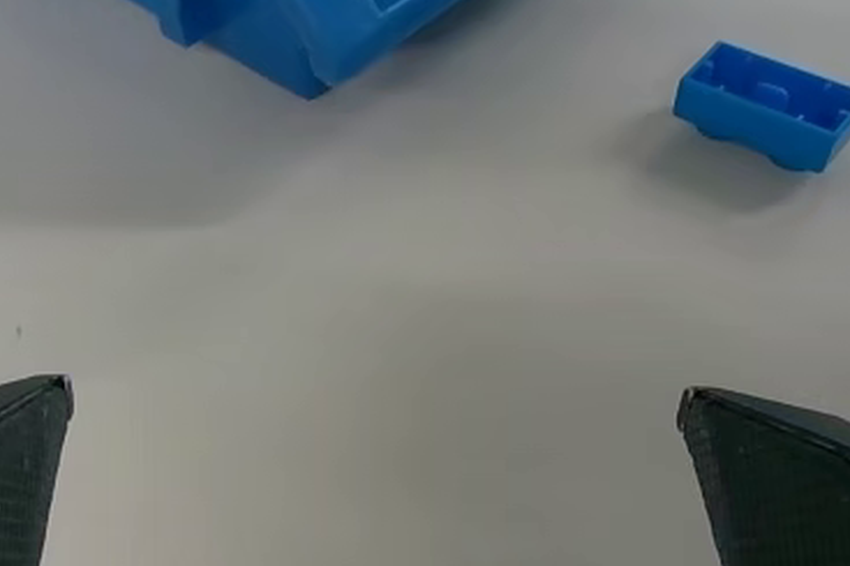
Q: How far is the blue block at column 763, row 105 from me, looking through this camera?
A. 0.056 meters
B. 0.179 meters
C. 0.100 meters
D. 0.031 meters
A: B
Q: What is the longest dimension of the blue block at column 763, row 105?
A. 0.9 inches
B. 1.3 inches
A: B
